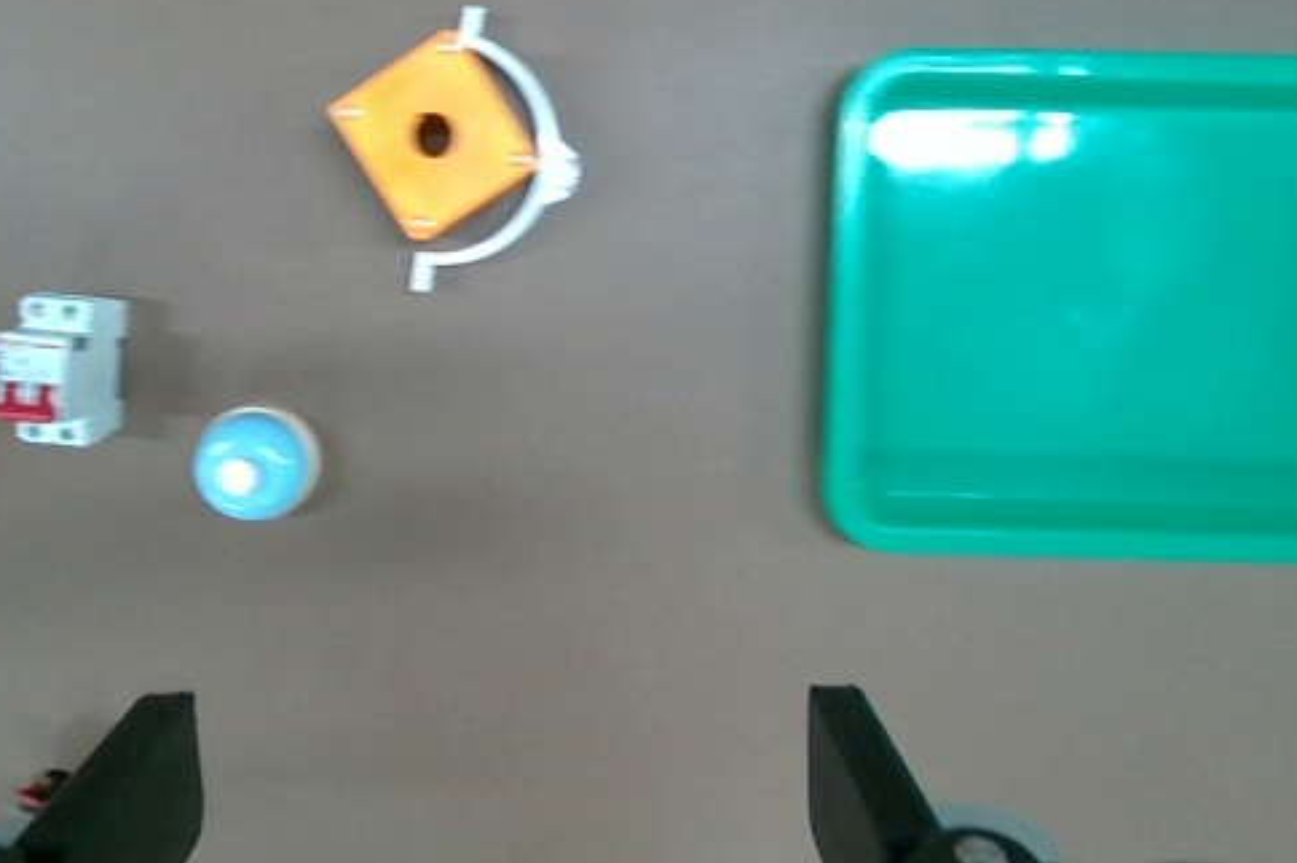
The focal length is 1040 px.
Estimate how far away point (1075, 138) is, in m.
0.551
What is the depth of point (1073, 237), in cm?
55.6
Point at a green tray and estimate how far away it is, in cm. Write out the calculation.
Location: (1129, 274)
Edge pixels: (1121, 556), (1130, 55)
Apparent size = sqrt((1130 - 1121)**2 + (556 - 55)**2) = 501 px
Physical size ~ 26.2 cm
Depth = focal length * physical size / apparent size = 1040 * 26.2 / 501 = 54.4 cm
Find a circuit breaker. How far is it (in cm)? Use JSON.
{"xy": [57, 392], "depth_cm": 51.4}
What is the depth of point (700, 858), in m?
0.600
